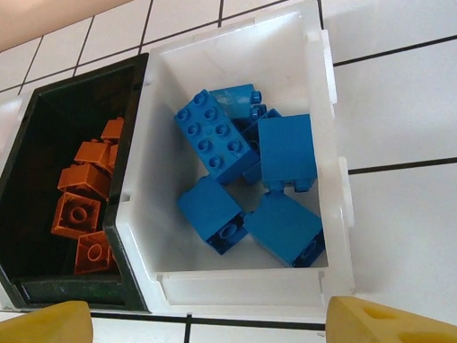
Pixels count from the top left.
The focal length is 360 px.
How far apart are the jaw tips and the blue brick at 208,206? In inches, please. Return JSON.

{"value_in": 5.6}

